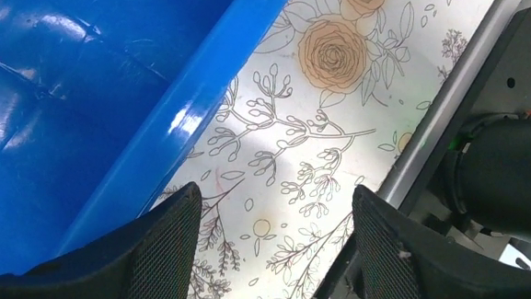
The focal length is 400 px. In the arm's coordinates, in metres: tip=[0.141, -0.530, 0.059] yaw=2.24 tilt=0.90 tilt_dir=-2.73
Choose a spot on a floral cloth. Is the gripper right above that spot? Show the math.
Floral cloth: pixel (331, 91)
Going straight down, the gripper lands at: (248, 178)
Error right in the image ~ 0.044 m
Error up in the image ~ 0.044 m
Image right, in the arm's axes = (cos(yaw), sin(yaw)) = (cos(2.24), sin(2.24)) = (-0.620, 0.784)
Image up, in the arm's axes = (-sin(yaw), cos(yaw)) = (-0.784, -0.620)
Move = error right * image right + error up * image up = 0.044 * (-0.620, 0.784) + 0.044 * (-0.784, -0.620) = (-0.062, 0.007) m
Target = tip + move = (0.141, -0.530) + (-0.062, 0.007) = (0.079, -0.523) m
Length of the move = sqrt((-0.062)**2 + 0.007**2) = 0.062 m
Lined up (within 0.02 m)? 0.062 >= 0.02, so no
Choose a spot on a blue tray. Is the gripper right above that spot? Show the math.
Blue tray: pixel (79, 26)
Going straight down, the gripper lands at: (248, 178)
Error right in the image ~ -0.076 m
Error up in the image ~ 0.069 m
Image right, in the arm's axes = (cos(yaw), sin(yaw)) = (cos(2.24), sin(2.24)) = (-0.620, 0.784)
Image up, in the arm's axes = (-sin(yaw), cos(yaw)) = (-0.784, -0.620)
Move = error right * image right + error up * image up = -0.076 * (-0.620, 0.784) + 0.069 * (-0.784, -0.620) = (-0.007, -0.102) m
Target = tip + move = (0.141, -0.530) + (-0.007, -0.102) = (0.134, -0.632) m
Length of the move = sqrt((-0.007)**2 + (-0.102)**2) = 0.102 m
Lined up (within 0.02 m)? 0.102 >= 0.02, so no
